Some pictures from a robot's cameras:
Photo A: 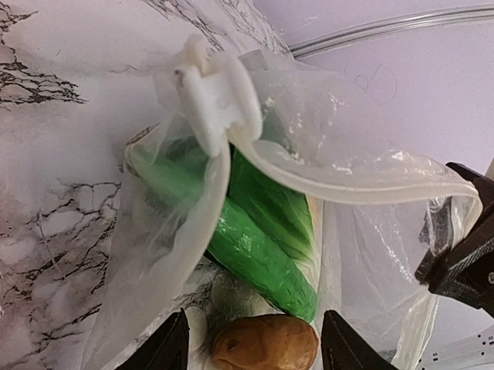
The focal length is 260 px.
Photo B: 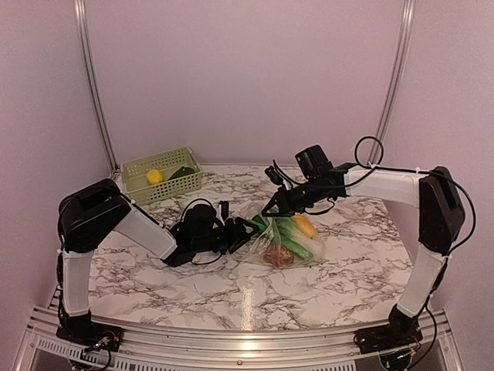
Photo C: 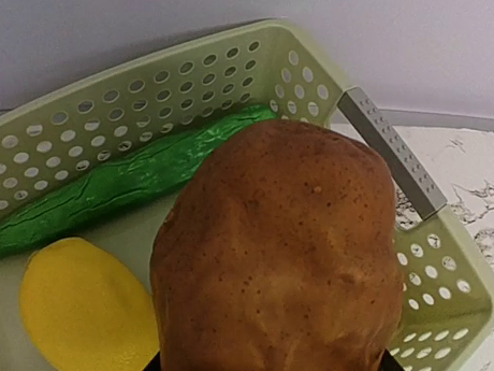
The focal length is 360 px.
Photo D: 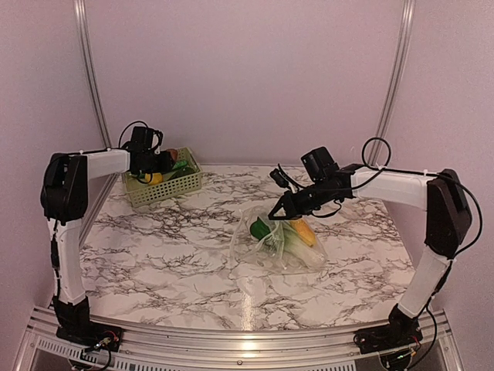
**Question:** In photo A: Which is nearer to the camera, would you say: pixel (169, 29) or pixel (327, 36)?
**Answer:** pixel (169, 29)

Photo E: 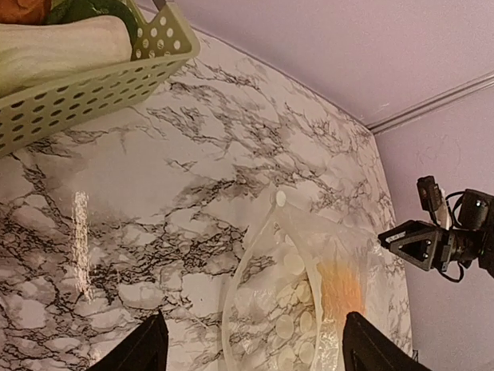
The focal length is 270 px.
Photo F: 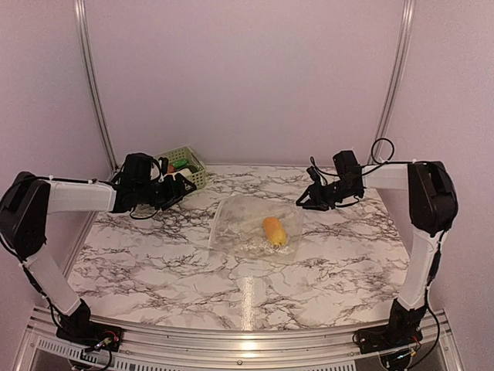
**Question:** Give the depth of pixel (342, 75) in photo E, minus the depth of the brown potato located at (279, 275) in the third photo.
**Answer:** 0.463 metres

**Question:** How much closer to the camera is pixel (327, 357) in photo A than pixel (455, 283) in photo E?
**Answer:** 0.491 metres

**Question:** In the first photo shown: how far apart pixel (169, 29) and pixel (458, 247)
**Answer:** roughly 0.235 metres

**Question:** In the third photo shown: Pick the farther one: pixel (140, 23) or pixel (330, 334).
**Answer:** pixel (140, 23)

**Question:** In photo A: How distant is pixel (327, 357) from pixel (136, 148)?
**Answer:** roughly 0.130 metres

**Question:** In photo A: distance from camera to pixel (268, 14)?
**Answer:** roughly 0.486 metres

